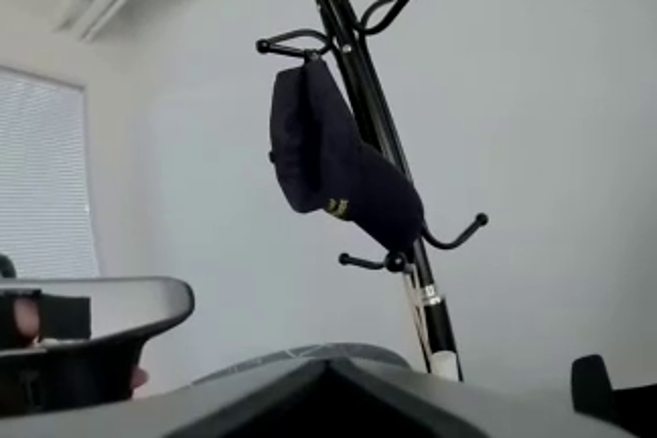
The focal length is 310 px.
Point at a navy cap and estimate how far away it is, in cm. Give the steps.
Pixel: (335, 165)
Opposite edges: (288, 203), (371, 144)
Size in pixels = √((371 − 288)² + (203 − 144)²) = 102 px
True size ≈ 12.0 cm
Distance = focal length × true size / size in pixels = 310 × 12.0 / 102 = 36.5 cm
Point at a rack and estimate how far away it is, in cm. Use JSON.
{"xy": [339, 3], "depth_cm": 41.7}
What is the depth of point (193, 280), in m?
1.46
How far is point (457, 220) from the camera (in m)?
0.94
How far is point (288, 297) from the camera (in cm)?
121.8
